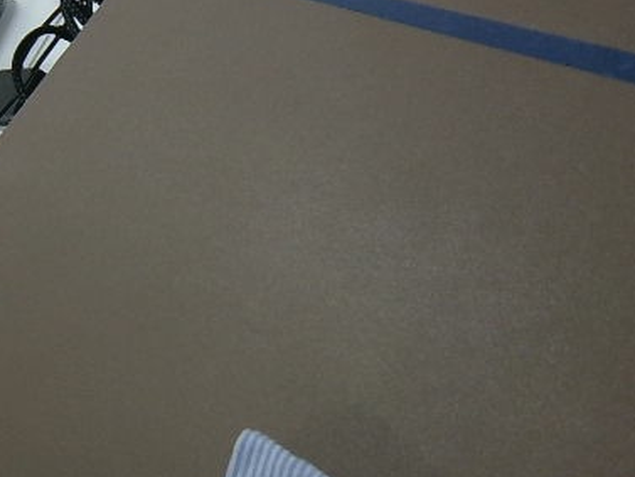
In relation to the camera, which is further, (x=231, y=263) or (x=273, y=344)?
(x=231, y=263)

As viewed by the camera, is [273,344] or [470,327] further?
[273,344]

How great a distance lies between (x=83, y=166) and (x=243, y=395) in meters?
0.145

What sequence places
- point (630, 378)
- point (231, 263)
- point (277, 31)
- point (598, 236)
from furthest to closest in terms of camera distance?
point (277, 31)
point (231, 263)
point (598, 236)
point (630, 378)

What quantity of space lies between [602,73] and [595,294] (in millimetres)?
73

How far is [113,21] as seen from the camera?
37.6 cm

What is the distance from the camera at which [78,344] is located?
0.941 ft

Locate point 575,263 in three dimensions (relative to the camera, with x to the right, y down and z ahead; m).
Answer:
(0.070, 0.007, 0.222)

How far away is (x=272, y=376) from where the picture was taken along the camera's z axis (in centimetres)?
24.4

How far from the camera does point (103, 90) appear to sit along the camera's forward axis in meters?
0.353

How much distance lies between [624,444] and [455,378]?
44mm

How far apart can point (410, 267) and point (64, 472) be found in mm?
136

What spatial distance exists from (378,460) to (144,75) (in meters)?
0.209

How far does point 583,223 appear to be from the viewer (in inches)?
8.89

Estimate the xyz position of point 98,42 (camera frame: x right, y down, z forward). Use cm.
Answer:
(-10.8, -9.6, 37.4)

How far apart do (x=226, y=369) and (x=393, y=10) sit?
0.485ft

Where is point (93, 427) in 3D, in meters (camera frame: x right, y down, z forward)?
(-0.078, 0.065, 0.265)

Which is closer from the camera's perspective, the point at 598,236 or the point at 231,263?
the point at 598,236

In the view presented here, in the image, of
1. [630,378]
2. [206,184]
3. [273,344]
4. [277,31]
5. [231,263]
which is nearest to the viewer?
[630,378]

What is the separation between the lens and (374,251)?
0.822ft

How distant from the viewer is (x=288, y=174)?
282 mm

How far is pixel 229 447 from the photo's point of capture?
0.781 ft

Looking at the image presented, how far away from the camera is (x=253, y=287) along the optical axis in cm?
26.4
